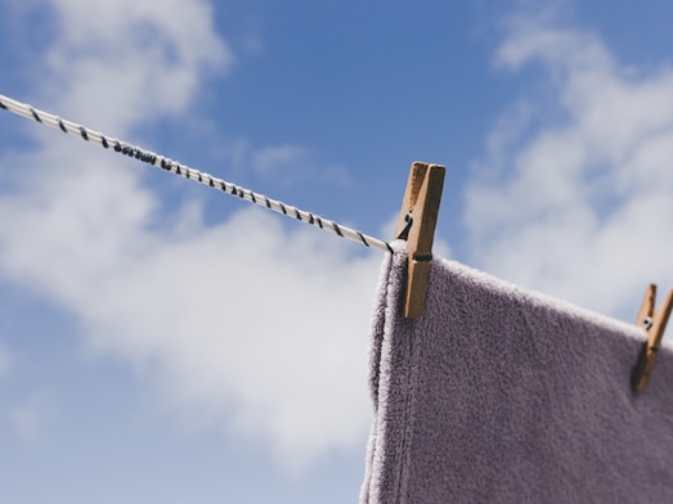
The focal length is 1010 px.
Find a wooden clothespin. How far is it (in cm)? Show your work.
Position in the image: (420, 230)
Endpoints: (412, 316), (425, 163)
Apparent size = √((425 − 412)² + (316 − 163)²) = 154 px
Actual size ≈ 7.1 cm
Distance from the camera = focal length × actual size / apparent size = 1010 × 7.1 / 154 = 46.6 cm
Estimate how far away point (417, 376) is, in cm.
47.1
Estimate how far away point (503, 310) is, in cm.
50.5
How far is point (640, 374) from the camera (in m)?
0.572
